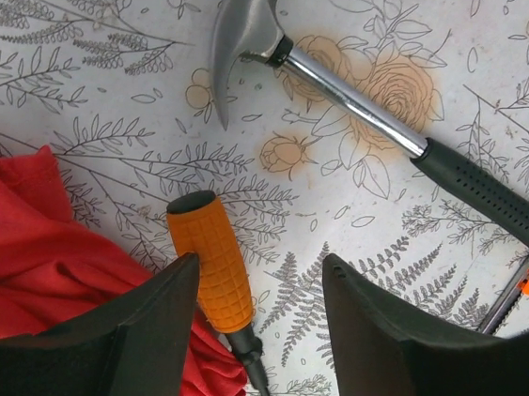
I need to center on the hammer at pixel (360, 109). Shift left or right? right
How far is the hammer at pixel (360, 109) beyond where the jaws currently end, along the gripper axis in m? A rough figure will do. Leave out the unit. 0.05
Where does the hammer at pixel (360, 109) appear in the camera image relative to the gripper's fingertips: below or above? Above.
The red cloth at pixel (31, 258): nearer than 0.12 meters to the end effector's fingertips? Yes.
